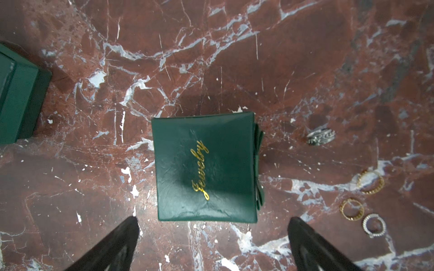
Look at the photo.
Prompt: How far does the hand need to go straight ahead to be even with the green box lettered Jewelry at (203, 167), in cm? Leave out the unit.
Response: 3.5

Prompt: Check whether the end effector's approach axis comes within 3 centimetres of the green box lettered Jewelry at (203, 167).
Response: yes

